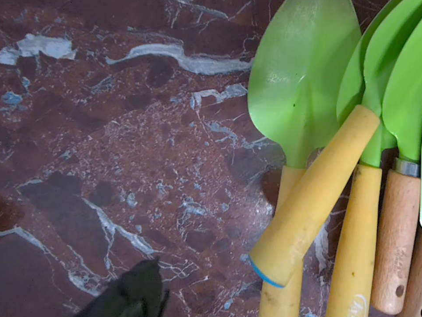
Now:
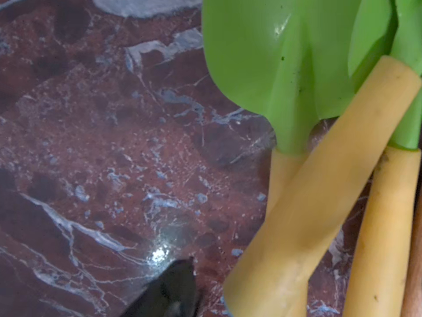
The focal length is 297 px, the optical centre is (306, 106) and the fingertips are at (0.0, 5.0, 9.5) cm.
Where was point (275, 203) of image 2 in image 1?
[285, 199]
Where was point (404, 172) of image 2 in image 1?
[371, 182]
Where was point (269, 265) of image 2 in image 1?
[285, 230]
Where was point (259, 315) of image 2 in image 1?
[276, 267]
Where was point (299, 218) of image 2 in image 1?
[305, 200]
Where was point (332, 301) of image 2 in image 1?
[317, 308]
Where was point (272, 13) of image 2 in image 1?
[291, 77]
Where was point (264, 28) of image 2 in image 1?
[286, 85]
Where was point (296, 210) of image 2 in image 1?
[303, 195]
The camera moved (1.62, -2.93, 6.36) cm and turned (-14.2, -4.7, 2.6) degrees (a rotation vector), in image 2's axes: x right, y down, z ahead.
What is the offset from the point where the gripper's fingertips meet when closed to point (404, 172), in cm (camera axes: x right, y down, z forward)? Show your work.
Match in image 1: (371, 182)
Lens distortion: small
Corrected for the turn = (371, 182) rotated by (14.2, 4.7, -2.6) degrees = (396, 104)
Parallax in y = 104 - 172 = -68 px
Pixels from centre = 104 - 106 = -2 px
Depth = (focal length × move down - pixels from centre × move ahead) / parallax = (297 × (-2.93) - (-2) × 6.36) / (-68) = (-870.21 - (-12.72)) / (-68) = -857.49 / (-68) = 12.6 cm
Right of the camera ≈ 4.2 cm
Down from the camera ≈ 2.6 cm
From the fingertips = (right, down, depth) - fingertips = (4.2, 2.6, 12.6) - (0.0, 5.0, 9.5) = (4.2, -2.4, 3.1) cm
Would closing now pinch that exact spot? no
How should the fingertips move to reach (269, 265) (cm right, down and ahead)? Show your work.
Match in image 1: (285, 230)
Lens distortion: small
Corrected for the turn = (285, 230) rotated by (14.2, 4.7, -2.6) degrees = (314, 150)
Parallax in y = 150 - 265 = -115 px
Pixels from centre = 150 - 106 = 44 px
Depth = (focal length × move down - pixels from centre × move ahead) / parallax = (297 × (-2.93) - 44 × 6.36) / (-115) = (-870.21 - 279.84) / (-115) = -1150.05 / (-115) = 10.0 cm
Right of the camera ≈ -1.2 cm
Down from the camera ≈ 5.0 cm
From the fingertips = (right, down, depth) - fingertips = (-1.2, 5.0, 10.0) - (0.0, 5.0, 9.5) = (-1.2, 0.0, 0.5) cm
Would closing now pinch that exact spot? yes
